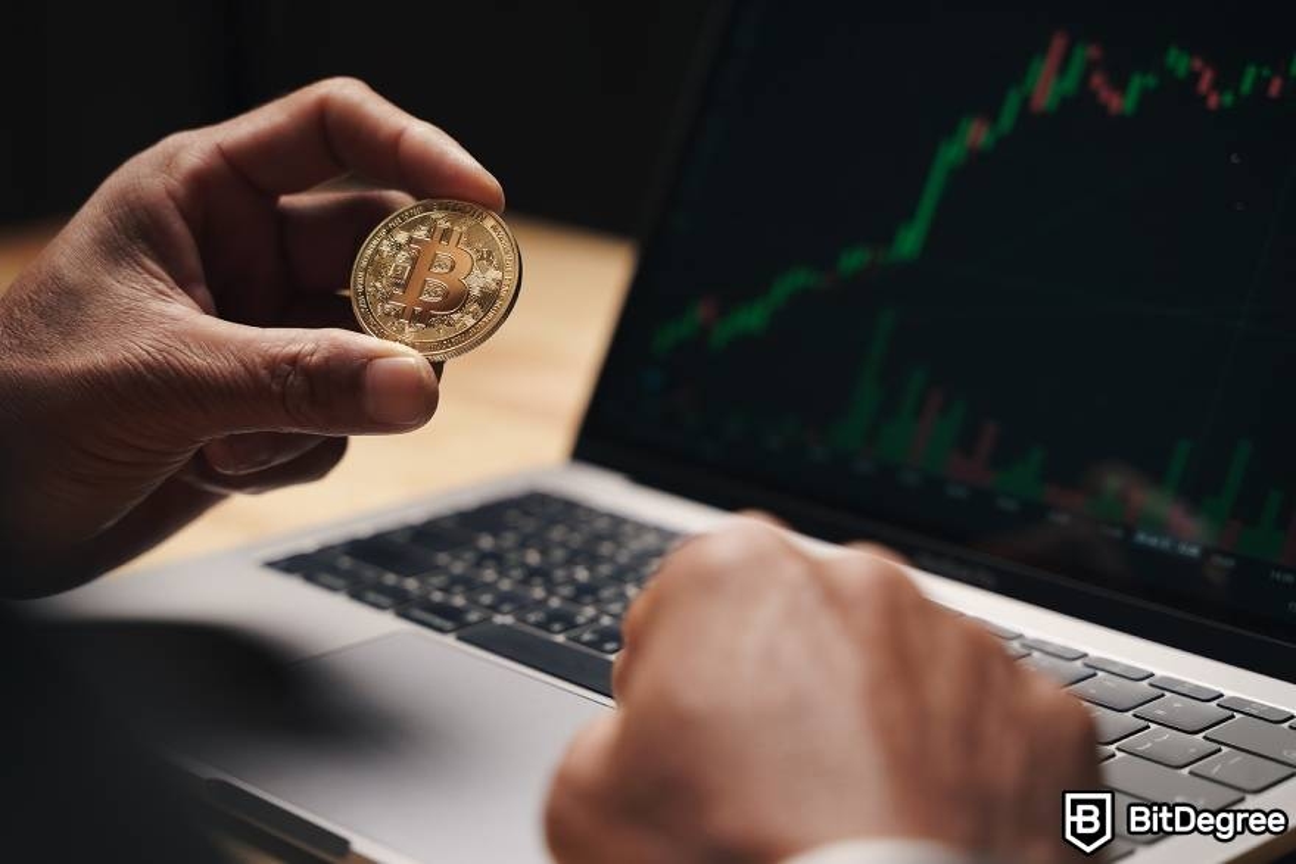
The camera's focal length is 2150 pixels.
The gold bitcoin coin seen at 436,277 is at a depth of 491 mm.
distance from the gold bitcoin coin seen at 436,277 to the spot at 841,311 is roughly 135 mm
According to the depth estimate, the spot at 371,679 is 489 mm from the camera.
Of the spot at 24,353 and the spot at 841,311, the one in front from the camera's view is the spot at 24,353.
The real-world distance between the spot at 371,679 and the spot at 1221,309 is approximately 219 mm.
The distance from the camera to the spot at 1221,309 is 514 mm.
